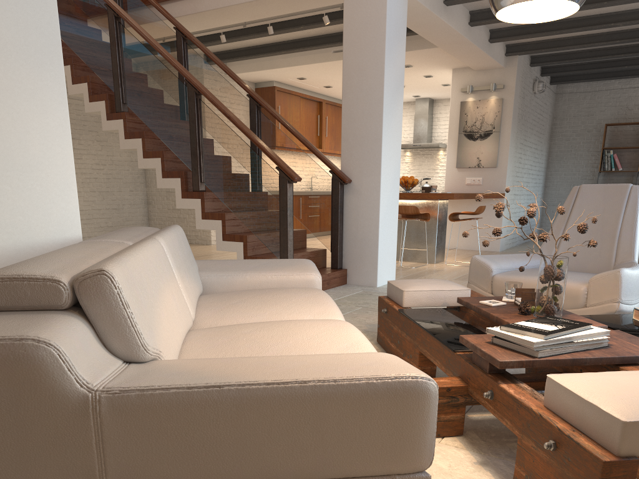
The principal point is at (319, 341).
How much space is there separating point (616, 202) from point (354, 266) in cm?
253

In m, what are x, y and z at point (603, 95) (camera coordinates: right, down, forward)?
(5.43, -4.70, 10.42)

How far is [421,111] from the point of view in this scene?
37.4 ft

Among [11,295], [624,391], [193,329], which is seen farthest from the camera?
[193,329]

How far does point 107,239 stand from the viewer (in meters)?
2.20

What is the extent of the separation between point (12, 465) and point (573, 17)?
8.01 metres

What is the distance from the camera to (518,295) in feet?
9.08

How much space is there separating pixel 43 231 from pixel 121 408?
1.63m

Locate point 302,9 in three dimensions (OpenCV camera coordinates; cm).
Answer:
(-19, -365, 598)

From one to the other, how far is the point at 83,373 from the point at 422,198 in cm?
615

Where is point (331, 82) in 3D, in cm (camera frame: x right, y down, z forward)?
(21, -464, 978)

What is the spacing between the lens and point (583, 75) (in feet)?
32.6

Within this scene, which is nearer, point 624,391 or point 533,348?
point 624,391

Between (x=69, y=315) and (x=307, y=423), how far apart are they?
2.11ft

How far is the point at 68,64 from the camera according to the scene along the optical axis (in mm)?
5690

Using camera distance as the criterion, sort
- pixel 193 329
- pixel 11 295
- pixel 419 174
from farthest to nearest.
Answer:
pixel 419 174 → pixel 193 329 → pixel 11 295

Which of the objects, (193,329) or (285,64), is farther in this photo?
(285,64)

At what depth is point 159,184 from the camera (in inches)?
212

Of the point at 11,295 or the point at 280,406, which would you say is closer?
the point at 280,406

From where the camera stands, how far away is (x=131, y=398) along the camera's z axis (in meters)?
1.18

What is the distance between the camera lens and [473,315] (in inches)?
122

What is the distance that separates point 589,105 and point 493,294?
9.16m

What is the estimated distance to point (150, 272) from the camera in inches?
69.1
